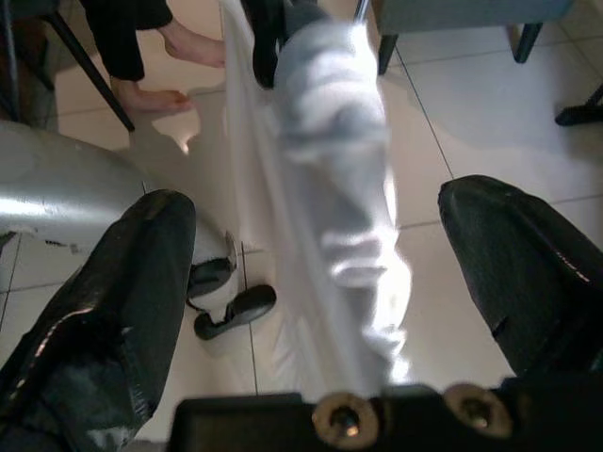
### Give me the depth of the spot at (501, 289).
0.078m.

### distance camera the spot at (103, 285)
0.061m.

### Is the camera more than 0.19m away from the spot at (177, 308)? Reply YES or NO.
NO.

